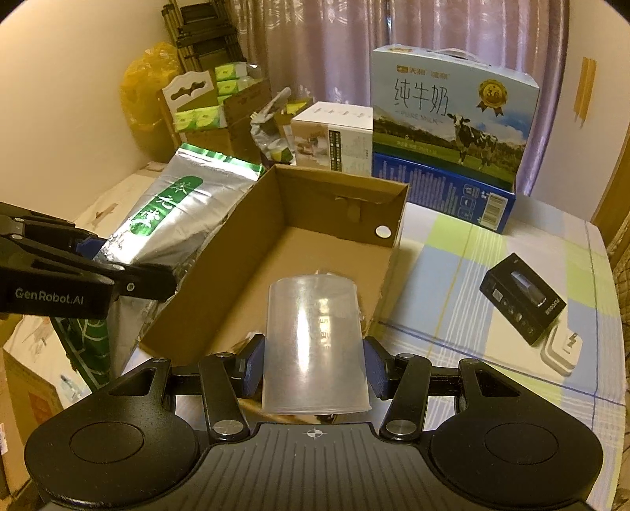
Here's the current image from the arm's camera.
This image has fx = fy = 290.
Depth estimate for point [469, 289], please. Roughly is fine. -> Approximately 41 centimetres.
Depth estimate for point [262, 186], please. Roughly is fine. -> Approximately 42 centimetres.
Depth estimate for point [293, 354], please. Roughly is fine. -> Approximately 12 centimetres.
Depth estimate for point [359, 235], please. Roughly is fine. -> Approximately 48 centimetres.
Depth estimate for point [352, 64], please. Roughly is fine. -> Approximately 128 centimetres.
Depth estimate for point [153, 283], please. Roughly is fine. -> Approximately 15 centimetres.
